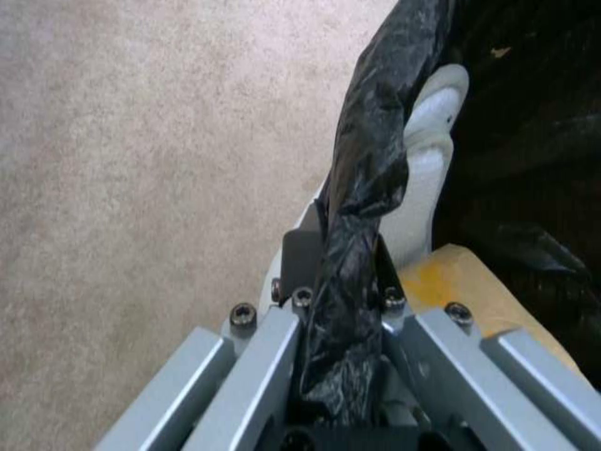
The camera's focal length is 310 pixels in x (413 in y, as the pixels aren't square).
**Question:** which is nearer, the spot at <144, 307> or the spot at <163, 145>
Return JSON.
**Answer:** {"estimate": "spot at <144, 307>"}

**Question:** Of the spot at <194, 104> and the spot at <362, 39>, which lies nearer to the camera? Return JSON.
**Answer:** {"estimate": "spot at <194, 104>"}

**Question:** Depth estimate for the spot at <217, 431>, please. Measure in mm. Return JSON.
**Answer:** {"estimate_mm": 63}

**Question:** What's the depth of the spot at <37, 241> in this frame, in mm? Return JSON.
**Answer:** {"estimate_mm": 397}

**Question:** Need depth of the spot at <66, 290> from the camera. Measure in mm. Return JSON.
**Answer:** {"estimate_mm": 382}

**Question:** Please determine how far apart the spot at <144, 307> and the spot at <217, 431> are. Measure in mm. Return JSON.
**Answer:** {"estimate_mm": 386}

